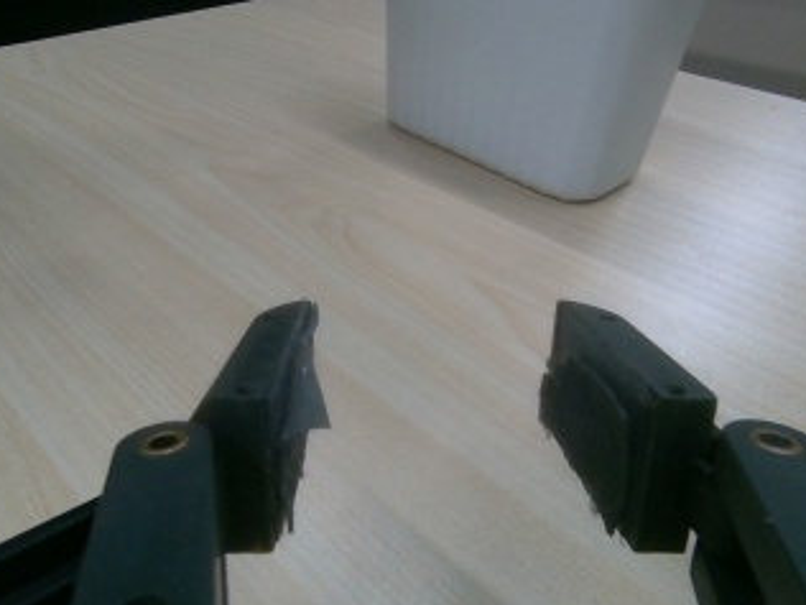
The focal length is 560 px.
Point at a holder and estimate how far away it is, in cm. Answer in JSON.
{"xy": [536, 82], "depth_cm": 24.3}
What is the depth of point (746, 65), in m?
1.42
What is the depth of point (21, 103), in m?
0.34
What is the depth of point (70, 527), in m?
0.06
